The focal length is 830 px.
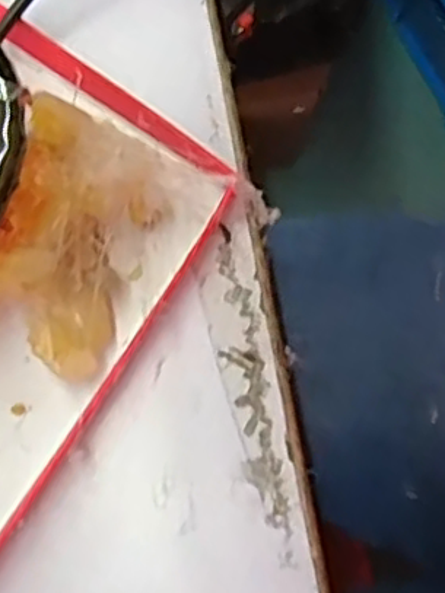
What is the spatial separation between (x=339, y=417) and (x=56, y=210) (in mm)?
226

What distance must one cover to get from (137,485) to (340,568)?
10.34 inches

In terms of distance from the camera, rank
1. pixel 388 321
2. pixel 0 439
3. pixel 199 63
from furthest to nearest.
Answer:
pixel 388 321 → pixel 199 63 → pixel 0 439

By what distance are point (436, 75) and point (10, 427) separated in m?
0.890

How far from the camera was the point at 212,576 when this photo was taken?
0.304 m

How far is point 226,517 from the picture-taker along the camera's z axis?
1.003 ft

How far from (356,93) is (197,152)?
0.845 metres

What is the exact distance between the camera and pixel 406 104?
3.587ft

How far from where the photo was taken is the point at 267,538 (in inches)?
12.03

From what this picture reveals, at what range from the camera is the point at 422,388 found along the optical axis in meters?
0.428

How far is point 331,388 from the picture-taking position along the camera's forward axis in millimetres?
435

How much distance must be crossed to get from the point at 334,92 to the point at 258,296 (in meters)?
0.844

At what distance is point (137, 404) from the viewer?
309 mm

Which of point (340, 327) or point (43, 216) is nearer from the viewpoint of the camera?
point (43, 216)

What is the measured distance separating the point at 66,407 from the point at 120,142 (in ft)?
0.314

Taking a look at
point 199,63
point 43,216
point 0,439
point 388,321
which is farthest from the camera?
point 388,321

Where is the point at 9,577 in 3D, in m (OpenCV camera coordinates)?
(-0.072, 0.092, 0.299)

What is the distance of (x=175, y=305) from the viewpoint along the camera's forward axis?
31.6 centimetres

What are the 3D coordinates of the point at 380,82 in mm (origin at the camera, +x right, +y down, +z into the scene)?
(214, -289, 1088)

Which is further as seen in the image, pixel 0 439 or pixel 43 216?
pixel 0 439

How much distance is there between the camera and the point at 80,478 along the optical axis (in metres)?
0.306

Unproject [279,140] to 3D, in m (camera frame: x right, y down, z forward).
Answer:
(0.080, -0.217, 1.129)
